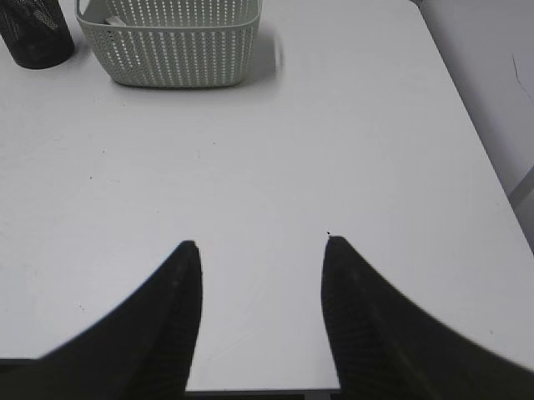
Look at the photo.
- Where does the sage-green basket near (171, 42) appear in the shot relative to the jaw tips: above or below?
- Above
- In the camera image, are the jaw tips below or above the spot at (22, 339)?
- Above
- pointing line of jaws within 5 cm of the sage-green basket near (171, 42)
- No
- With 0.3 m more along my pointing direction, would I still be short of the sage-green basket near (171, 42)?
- Yes
